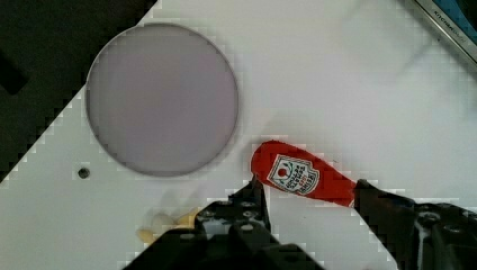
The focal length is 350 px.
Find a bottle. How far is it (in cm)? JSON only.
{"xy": [304, 180], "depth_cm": 54.4}
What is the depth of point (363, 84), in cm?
59.1
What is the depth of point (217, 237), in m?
0.109
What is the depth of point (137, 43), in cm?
53.7
